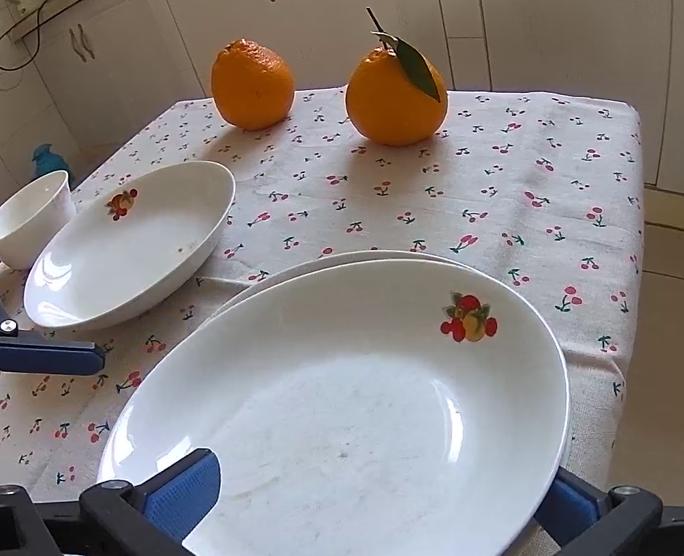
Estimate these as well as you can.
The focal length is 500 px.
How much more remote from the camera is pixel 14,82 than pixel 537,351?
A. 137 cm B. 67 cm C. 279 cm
A.

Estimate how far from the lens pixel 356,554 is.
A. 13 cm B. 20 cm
A.

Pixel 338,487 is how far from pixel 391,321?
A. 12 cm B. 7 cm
B.

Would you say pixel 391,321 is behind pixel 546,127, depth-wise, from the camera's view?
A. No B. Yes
A.

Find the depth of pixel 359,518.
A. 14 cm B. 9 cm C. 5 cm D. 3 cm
A.

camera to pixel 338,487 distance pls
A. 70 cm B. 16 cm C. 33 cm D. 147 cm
B.

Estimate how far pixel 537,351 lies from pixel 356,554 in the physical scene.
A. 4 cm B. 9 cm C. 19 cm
B.

